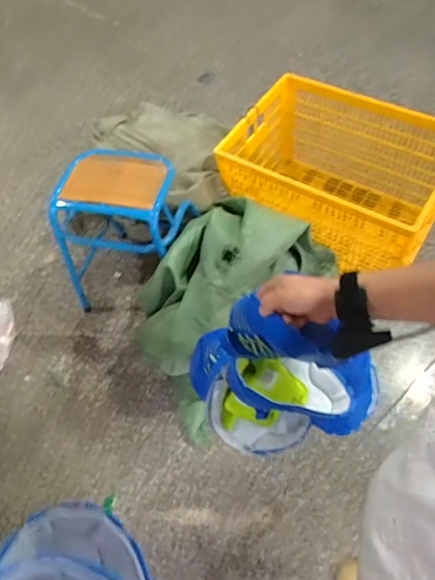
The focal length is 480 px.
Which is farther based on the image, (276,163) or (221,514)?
(276,163)

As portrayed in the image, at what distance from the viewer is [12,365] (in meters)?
1.654

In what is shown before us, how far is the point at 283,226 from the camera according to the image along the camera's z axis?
1359 mm

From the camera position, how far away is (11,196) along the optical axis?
2.100m

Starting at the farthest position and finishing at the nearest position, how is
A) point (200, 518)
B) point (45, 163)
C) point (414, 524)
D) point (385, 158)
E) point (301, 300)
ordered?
point (45, 163), point (385, 158), point (200, 518), point (301, 300), point (414, 524)

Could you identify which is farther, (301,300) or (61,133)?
(61,133)

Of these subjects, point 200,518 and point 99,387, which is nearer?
point 200,518

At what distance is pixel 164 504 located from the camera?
4.488ft

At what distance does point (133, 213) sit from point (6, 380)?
77.6 centimetres

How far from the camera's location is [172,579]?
4.224 ft

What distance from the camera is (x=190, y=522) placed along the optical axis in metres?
1.345

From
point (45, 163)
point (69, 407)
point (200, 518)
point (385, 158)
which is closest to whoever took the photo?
point (200, 518)

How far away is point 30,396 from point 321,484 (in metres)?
0.929

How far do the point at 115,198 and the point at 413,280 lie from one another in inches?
36.85

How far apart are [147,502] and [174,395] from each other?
0.294m

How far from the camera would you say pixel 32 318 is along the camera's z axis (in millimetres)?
1740

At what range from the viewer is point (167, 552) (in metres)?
1.319

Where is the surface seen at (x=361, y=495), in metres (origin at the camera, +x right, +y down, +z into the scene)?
(0.386, 0.546, 1.311)

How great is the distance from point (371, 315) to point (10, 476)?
1.288 m

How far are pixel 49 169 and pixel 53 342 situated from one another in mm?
893

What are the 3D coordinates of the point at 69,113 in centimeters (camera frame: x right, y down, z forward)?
(-73.4, -88.2, 234.3)

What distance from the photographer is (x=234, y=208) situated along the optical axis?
1464 mm

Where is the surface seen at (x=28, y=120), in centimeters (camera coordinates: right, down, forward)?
(-92.0, -83.1, 231.1)
